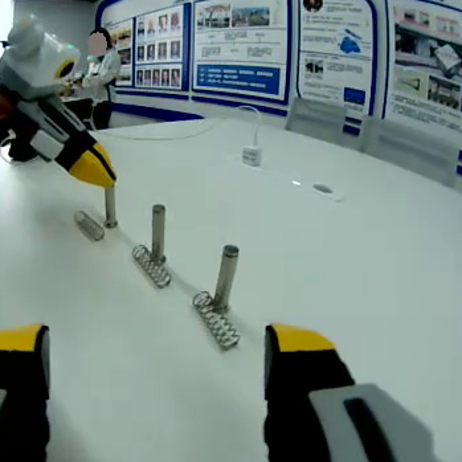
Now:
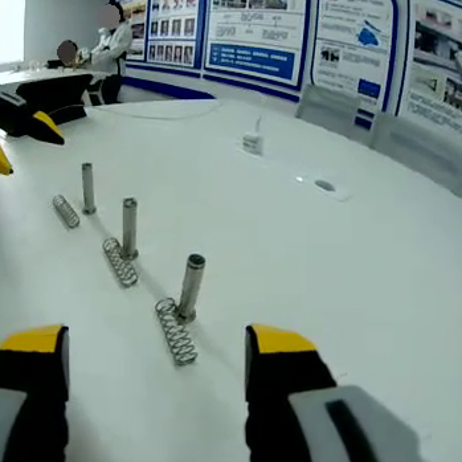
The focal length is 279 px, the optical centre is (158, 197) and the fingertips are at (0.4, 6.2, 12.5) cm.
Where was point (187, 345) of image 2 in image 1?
[229, 330]
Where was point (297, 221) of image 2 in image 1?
[302, 222]
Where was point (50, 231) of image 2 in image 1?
[76, 244]
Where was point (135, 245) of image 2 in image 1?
[163, 251]
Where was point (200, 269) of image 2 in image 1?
[234, 258]
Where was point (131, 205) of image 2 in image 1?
[160, 211]
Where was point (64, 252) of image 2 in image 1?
[93, 262]
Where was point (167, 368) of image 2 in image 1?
[209, 355]
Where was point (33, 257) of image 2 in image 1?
[63, 269]
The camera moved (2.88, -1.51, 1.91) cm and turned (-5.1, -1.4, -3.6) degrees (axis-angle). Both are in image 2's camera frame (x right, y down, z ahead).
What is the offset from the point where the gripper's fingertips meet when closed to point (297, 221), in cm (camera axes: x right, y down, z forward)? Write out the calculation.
Same point in image 1: (302, 222)
Lens distortion: large, but it has little effect on this depth
With the camera's turn undone = (302, 222) rotated by (5.1, 1.4, 3.6) degrees = (309, 207)
Shift in y = 207 − 221 = -14 px
Pixels from centre = 207 − 197 = 10 px
Depth = (focal length × move down − pixels from centre × move ahead) ÷ shift = (279 × (-1.51) − 10 × 1.91) ÷ (-14) = (-421.29 − 19.1) ÷ (-14) = -440.39 ÷ (-14) = 31.5 cm
Right of the camera ≈ 17.3 cm
Down from the camera ≈ 3.0 cm
Offset = (right, down, depth) − fingertips = (17.3, 3.0, 31.5) − (0.4, 6.2, 12.5) = (16.9, -3.2, 19.0) cm
Would the fingertips close on that exact spot? no
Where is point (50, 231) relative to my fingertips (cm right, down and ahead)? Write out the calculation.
Same point in image 1: (76, 244)
Lens distortion: too large to triangulate
Depth by eye ≈ 27.1 cm
Right of the camera ≈ -11.0 cm
Down from the camera ≈ 3.5 cm
Offset = (right, down, depth) − fingertips = (-11.0, 3.5, 27.1) − (0.4, 6.2, 12.5) = (-11.4, -2.7, 14.6) cm
Would the fingertips close on that exact spot? no
